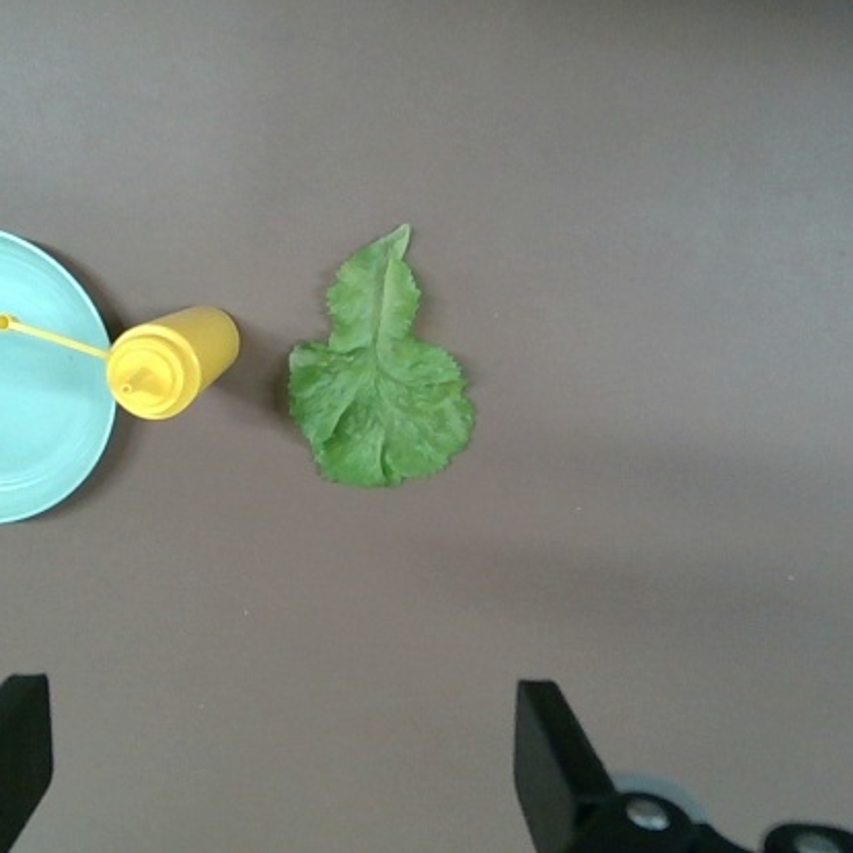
the way the yellow squeeze bottle at x=167, y=360 has to move sideways to be horizontally centred in the shot: right.
In this photo, the way the yellow squeeze bottle at x=167, y=360 must go, left or right, to reach the ruffled green lettuce leaf at x=383, y=379 is right.
